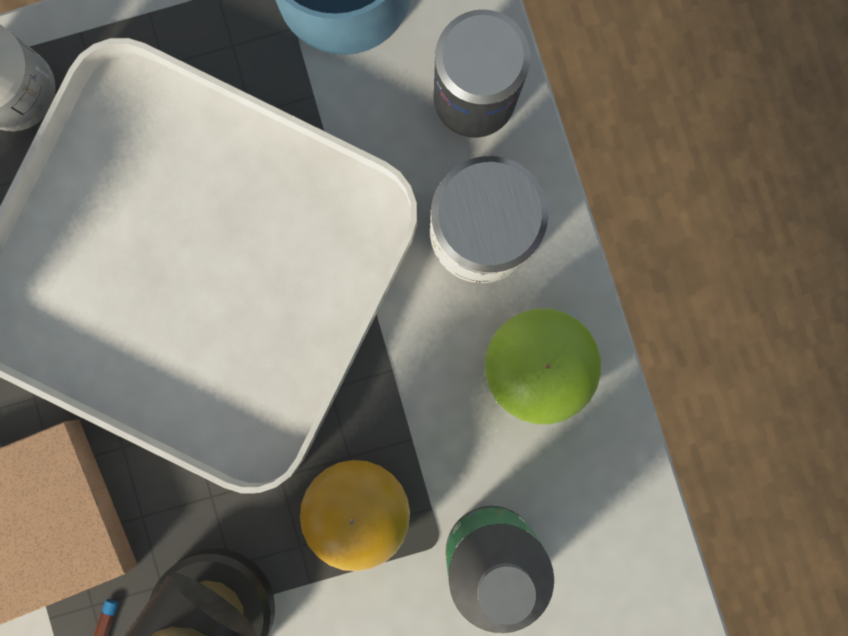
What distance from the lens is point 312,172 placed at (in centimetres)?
95.4

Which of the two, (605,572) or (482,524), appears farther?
(605,572)

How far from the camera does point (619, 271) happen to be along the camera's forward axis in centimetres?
184.1

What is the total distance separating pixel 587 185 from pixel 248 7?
93.9cm

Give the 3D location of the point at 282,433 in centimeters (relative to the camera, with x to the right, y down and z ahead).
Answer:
(-9.0, 7.3, 94.9)

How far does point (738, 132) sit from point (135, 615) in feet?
3.75

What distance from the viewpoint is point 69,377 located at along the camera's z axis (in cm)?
95.0

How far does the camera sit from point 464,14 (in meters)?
0.83

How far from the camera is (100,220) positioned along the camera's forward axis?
95.3cm

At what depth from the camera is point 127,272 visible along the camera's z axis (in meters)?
0.95

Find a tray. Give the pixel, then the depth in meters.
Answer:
(193, 264), 0.952 meters

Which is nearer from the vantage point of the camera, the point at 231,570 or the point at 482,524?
the point at 482,524

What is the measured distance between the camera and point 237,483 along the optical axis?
0.93 metres

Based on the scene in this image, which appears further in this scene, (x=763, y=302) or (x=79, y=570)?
(x=763, y=302)

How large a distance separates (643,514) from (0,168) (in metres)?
0.47

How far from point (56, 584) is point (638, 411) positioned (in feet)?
1.24

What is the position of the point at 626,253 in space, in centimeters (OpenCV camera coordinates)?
(25.0, -7.9, 184.1)

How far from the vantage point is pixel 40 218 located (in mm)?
953
